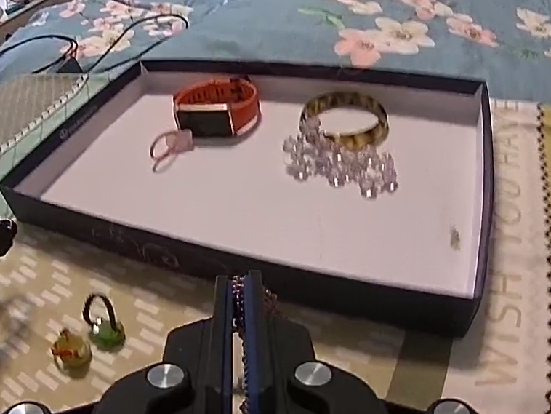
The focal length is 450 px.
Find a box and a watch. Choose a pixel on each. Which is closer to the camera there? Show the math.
Box: at (405, 258), depth ≈ 21.4 cm
Watch: at (216, 107), depth ≈ 31.3 cm
Comparison: 21.4 < 31.3
Closer to the camera: box
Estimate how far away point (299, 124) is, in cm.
29.6
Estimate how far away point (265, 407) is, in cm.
7.3
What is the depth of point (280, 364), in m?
0.086
